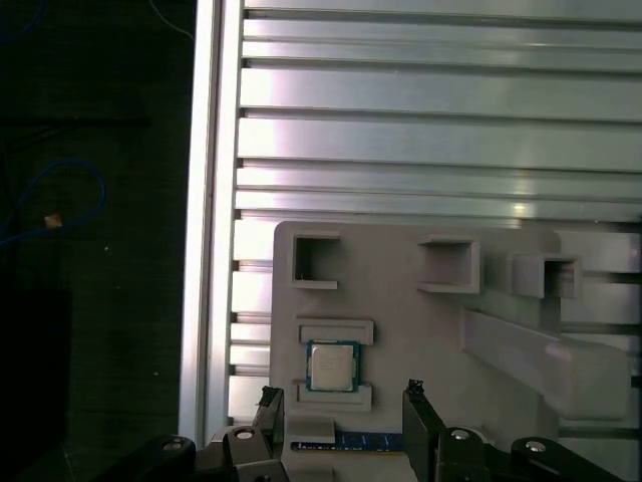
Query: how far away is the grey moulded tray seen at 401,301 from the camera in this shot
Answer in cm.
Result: 29.7cm.
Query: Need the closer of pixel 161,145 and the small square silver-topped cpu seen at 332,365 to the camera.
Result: The small square silver-topped cpu seen at 332,365.
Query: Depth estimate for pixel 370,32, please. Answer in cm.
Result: 31.3cm.
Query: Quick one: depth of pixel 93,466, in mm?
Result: 1152mm.
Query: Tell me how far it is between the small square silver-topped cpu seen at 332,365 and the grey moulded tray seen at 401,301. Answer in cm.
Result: 6.9cm.
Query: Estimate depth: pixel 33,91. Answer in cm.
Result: 119.9cm.
